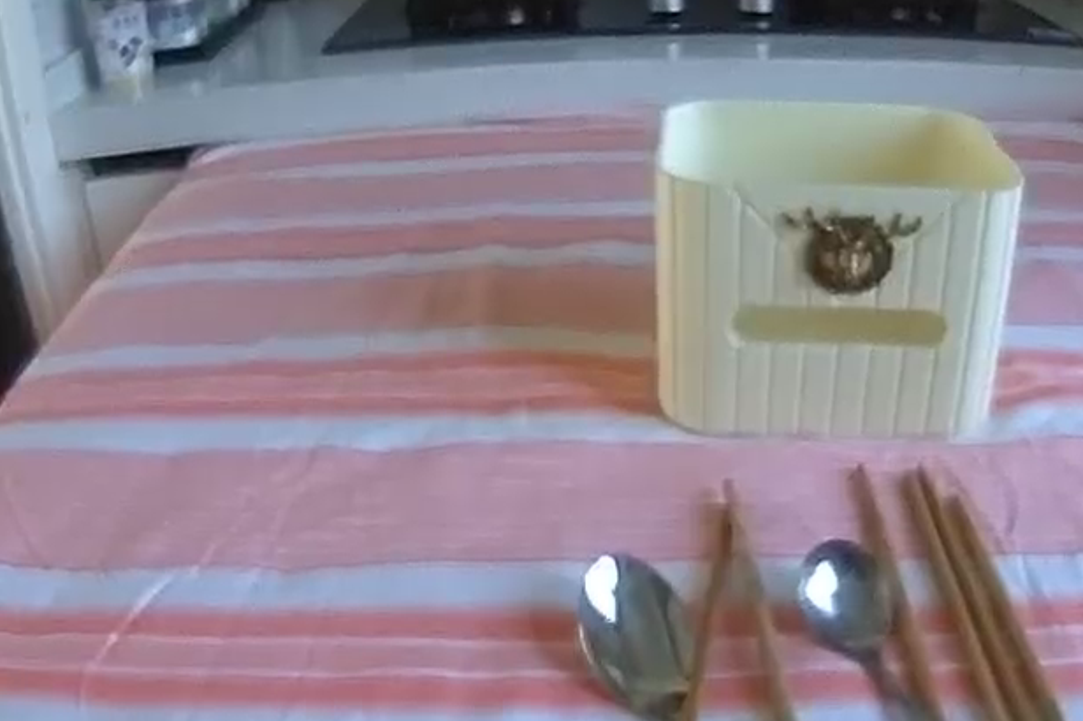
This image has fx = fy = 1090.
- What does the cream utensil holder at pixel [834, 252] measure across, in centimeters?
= 15.8
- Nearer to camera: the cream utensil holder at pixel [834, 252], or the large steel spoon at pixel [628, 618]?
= large steel spoon
